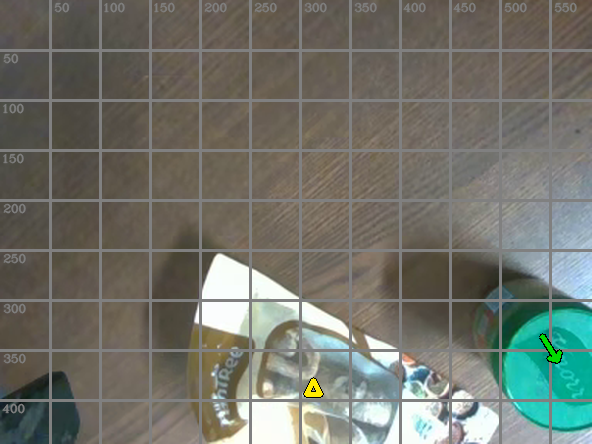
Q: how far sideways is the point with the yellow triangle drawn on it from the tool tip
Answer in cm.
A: 1.8 cm to the left.
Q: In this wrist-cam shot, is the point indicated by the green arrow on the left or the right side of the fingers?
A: Right.
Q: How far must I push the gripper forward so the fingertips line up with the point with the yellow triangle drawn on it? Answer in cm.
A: 16.7 cm.
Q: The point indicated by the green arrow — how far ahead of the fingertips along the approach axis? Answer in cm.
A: 13.0 cm.
